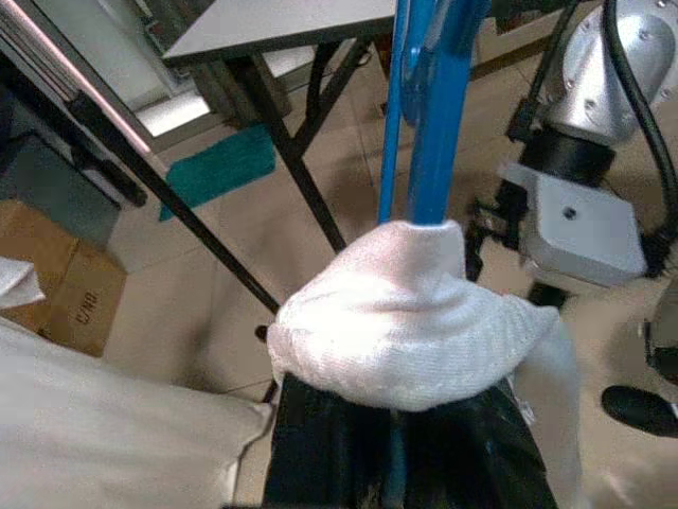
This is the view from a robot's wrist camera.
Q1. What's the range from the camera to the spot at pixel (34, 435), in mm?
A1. Depth: 509 millimetres.

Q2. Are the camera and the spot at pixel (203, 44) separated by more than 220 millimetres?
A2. Yes.

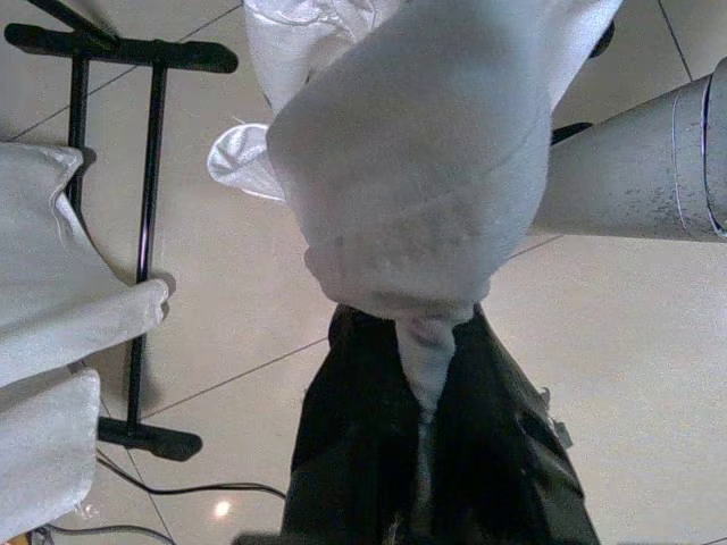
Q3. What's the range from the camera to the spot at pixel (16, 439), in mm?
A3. Depth: 494 millimetres.

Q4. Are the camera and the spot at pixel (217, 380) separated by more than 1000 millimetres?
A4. No.

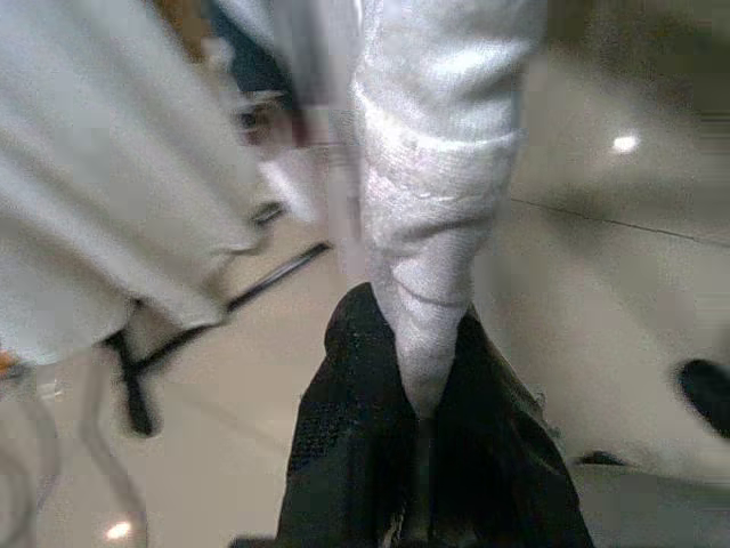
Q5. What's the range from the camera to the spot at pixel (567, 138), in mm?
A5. Depth: 855 millimetres.

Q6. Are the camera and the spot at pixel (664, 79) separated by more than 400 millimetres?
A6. Yes.

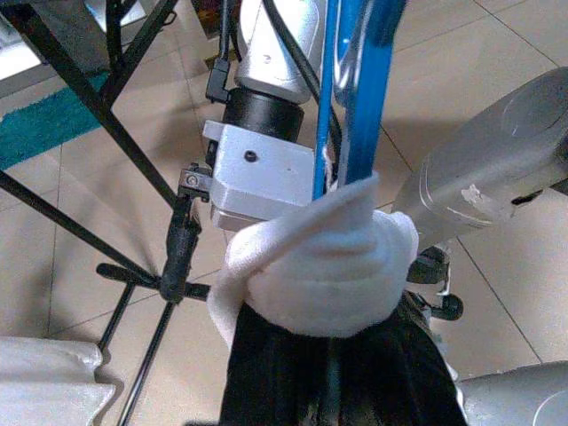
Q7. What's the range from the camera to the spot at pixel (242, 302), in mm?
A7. Depth: 67 millimetres.

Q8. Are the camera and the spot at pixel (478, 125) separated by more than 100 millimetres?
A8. Yes.

